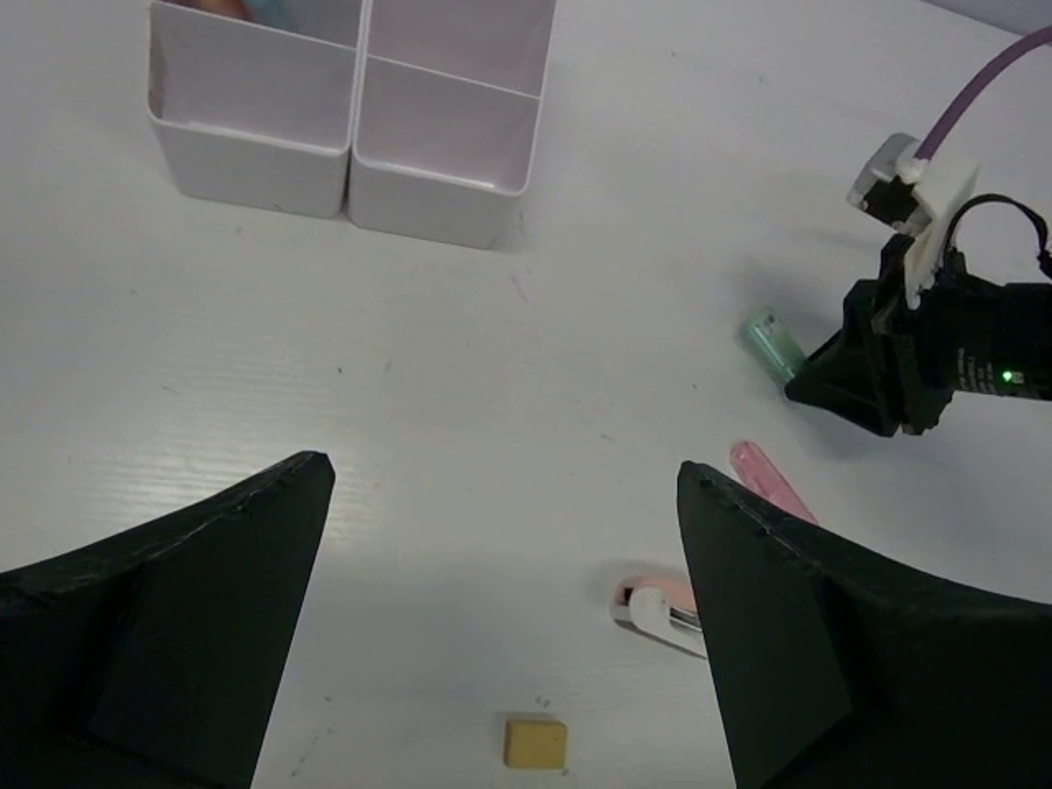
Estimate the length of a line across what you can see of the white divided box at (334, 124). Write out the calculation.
Physical size ≈ 18.6 cm
Opposite edges: (155, 124), (536, 124)
Apparent size = 536 − 155 = 381 px
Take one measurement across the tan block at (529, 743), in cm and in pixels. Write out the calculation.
Physical size ≈ 3.5 cm
Opposite edges: (505, 742), (566, 746)
Apparent size = √((566 − 505)² + (746 − 742)²) = 61 px
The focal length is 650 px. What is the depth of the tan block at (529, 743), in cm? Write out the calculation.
Distance from the camera = focal length × physical size / apparent size = 650 × 3.5 / 61 = 37.3 cm
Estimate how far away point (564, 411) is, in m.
0.408
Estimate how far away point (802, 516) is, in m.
0.444
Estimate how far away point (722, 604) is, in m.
0.115
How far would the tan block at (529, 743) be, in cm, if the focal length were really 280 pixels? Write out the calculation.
Distance from the camera = focal length × physical size / apparent size = 280 × 3.5 / 61 = 16.1 cm
